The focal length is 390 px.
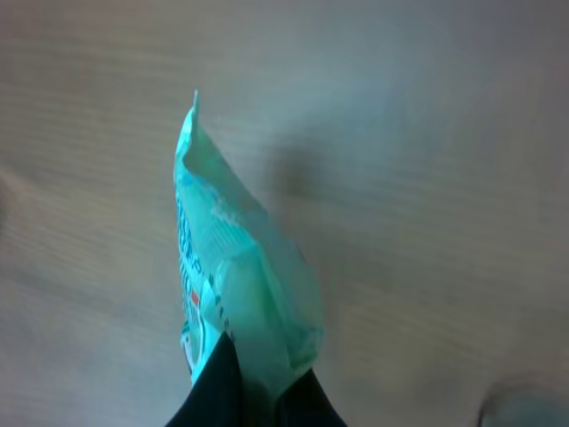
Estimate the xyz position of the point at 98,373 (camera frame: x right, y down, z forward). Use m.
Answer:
(-0.146, 0.125, 0.293)

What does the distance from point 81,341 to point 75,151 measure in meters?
0.146

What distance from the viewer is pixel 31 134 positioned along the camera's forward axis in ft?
0.888

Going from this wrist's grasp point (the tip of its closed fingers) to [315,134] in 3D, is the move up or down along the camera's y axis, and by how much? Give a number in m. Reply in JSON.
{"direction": "up", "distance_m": 0.088}

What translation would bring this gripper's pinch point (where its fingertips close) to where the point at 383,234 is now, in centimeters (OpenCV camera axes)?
(7.3, -2.0, 17.5)

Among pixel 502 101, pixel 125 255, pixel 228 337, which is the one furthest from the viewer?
pixel 125 255

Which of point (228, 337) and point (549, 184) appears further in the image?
point (549, 184)

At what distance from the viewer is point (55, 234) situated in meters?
0.280

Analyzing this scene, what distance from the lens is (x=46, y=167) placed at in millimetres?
273

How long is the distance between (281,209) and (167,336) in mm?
130

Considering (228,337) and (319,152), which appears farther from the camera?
(319,152)

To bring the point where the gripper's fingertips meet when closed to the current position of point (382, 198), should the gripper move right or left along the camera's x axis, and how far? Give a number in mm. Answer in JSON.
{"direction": "right", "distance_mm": 72}

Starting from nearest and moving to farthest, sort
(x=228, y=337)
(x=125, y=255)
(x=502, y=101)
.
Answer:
(x=228, y=337), (x=502, y=101), (x=125, y=255)

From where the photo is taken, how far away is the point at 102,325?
0.943ft

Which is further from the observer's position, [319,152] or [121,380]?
[121,380]

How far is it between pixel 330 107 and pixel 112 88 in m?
0.154

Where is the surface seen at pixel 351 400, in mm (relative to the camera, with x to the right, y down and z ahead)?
(49, 138, 287)

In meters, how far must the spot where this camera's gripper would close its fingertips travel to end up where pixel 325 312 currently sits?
0.191

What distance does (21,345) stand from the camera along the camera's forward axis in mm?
293

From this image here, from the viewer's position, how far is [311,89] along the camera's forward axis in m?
0.260

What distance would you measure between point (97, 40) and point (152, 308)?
0.197 m

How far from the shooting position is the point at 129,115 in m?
0.266

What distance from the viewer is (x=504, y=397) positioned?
0.282m

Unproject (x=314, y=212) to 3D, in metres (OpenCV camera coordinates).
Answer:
(0.021, 0.000, 0.270)

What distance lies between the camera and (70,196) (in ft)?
0.903

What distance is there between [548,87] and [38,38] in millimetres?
348

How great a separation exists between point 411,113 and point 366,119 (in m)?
0.030
